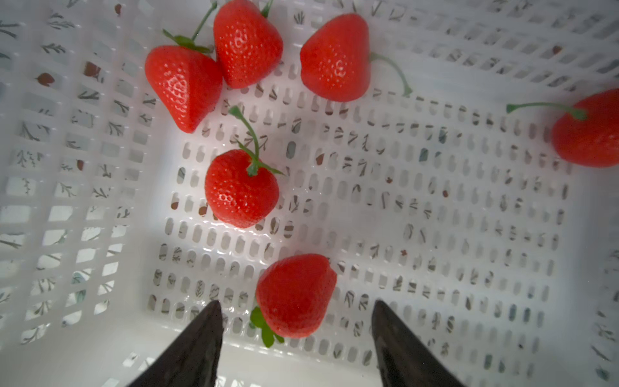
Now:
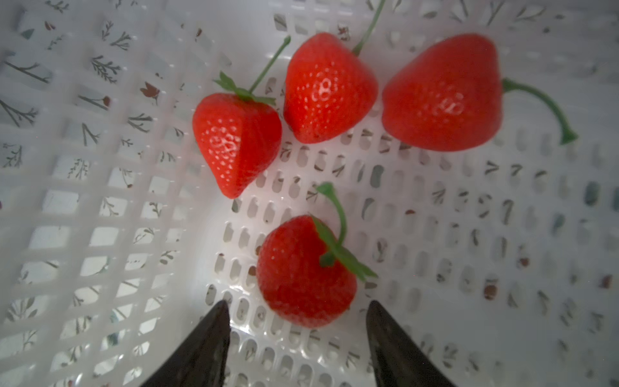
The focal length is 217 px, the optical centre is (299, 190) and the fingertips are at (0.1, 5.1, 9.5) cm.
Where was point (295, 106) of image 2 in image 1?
[221, 53]
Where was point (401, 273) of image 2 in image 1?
[314, 193]
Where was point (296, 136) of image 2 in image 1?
[227, 83]
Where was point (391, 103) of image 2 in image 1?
[303, 63]
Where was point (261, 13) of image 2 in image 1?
out of view
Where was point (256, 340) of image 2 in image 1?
[210, 255]
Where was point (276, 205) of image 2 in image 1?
[220, 150]
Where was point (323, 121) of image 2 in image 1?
[241, 66]
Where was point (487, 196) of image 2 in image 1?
[369, 136]
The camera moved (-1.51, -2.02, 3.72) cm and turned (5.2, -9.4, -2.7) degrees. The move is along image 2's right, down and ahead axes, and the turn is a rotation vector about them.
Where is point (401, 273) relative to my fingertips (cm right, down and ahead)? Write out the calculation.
Match in image 1: (314, 193)
Lens distortion: small
With the camera's turn undone = (314, 193) rotated by (-5.2, 9.4, 2.7) degrees = (350, 215)
Shift in y = 215 - 273 = -58 px
Pixels from centre = 215 - 190 = 25 px
Depth = (focal length * move down - pixels from centre * move ahead) / shift = (217 * (-2.02) - 25 * 3.72) / (-58) = (-438.34 - 93) / (-58) = -531.34 / (-58) = 9.2 cm
Right of the camera ~ 4.3 cm
Down from the camera ~ 3.3 cm
Offset = (right, down, depth) - fingertips = (4.3, 3.3, 9.2) - (0.1, 5.1, 9.5) = (4.2, -1.8, -0.3) cm
Between the fingers? maybe
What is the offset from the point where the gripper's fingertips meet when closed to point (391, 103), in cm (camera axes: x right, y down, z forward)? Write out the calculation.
Match in image 1: (303, 63)
Lens distortion: small
With the camera's turn undone = (303, 63) rotated by (-5.2, 9.4, 2.7) degrees = (343, 87)
Shift in x = 343 - 391 = -48 px
Pixels from centre = 343 - 299 = 44 px
Depth = (focal length * move right - pixels from centre * move ahead) / shift = (217 * (-1.51) - 44 * 3.72) / (-48) = (-327.67 - 163.68) / (-48) = -491.35 / (-48) = 10.2 cm
Right of the camera ~ 4.3 cm
Down from the camera ~ -3.8 cm
Offset = (right, down, depth) - fingertips = (4.3, -3.8, 10.2) - (0.1, 5.1, 9.5) = (4.2, -8.9, 0.7) cm
Between the fingers? no
